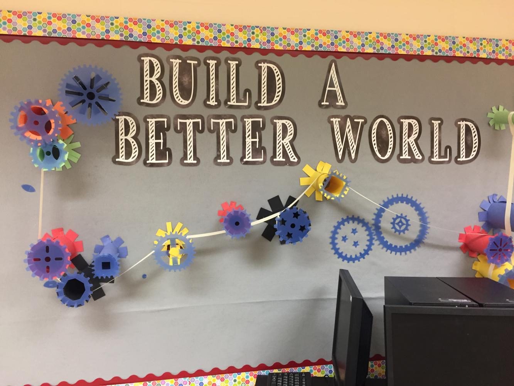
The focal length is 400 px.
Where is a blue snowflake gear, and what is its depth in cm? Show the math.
Position in the image: (90, 95)
Endpoints: (64, 76), (117, 112)
Span in pixels = √((117 - 64)² + (112 - 76)²) = 64 px
Real span ≈ 22.3 cm
Distance from the camera = focal length · real span / span in pixels = 400 · 22.3 / 64 = 139.4 cm
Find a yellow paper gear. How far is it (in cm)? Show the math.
Position in the image: (177, 243)
Endpoints: (171, 222), (172, 264)
Span in pixels = √((172 - 171)² + (264 - 222)²) = 42 px
Real span ≈ 15.1 cm
Distance from the camera = focal length · real span / span in pixels = 400 · 15.1 / 42 = 143.8 cm
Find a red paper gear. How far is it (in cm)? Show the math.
Position in the image: (66, 241)
Endpoints: (52, 231), (81, 251)
Span in pixels = √((81 - 52)² + (251 - 231)²) = 35 px
Real span ≈ 12.8 cm
Distance from the camera = focal length · real span / span in pixels = 400 · 12.8 / 35 = 146.3 cm
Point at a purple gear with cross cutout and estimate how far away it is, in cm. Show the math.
Position in the image: (48, 259)
Endpoints: (25, 262), (69, 255)
Span in pixels = √((69 - 25)² + (262 - 255)²) = 45 px
Real span ≈ 15.0 cm
Distance from the camera = focal length · real span / span in pixels = 400 · 15.0 / 45 = 133.3 cm
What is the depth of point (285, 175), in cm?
149.6
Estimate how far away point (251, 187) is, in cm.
148.4
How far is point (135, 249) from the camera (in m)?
1.443
